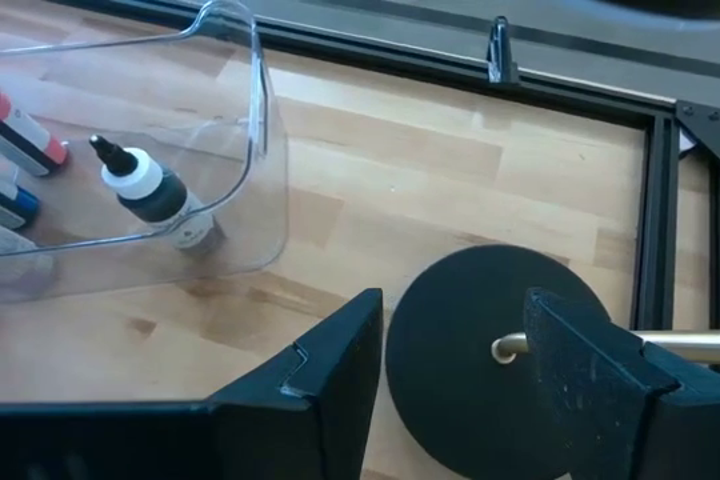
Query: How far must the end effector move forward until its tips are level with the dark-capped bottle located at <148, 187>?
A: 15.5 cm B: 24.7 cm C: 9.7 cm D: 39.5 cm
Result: A
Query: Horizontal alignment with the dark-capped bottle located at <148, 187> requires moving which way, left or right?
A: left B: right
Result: A
